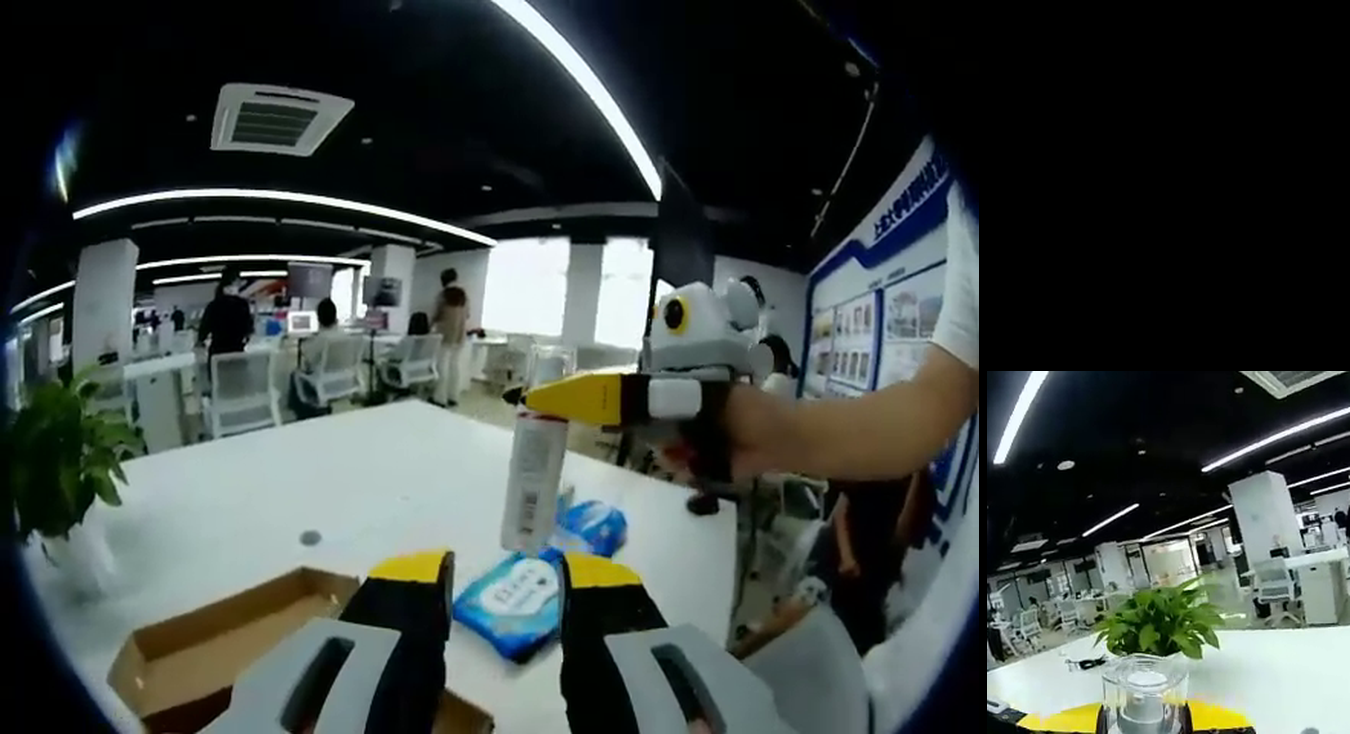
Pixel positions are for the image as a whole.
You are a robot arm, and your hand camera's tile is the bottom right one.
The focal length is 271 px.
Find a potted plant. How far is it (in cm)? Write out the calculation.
Position in the image: (1161, 621)
Endpoints: (1103, 618), (1224, 618)
Apparent span = 1224 − 1103 = 121 px
True span ≈ 33.9 cm
Depth = focal length × true span ÷ apparent span = 271 × 33.9 ÷ 121 = 75.9 cm
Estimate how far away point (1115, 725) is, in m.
0.09
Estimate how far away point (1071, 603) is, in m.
5.93
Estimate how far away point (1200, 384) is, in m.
1.96
